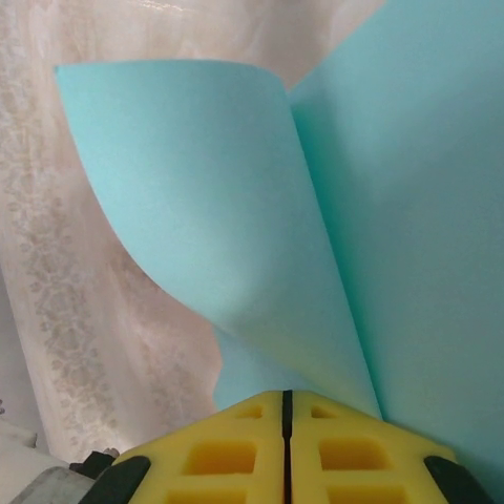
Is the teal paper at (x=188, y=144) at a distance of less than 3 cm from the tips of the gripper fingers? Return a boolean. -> False
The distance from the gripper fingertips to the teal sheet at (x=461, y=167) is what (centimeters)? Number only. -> 6.4
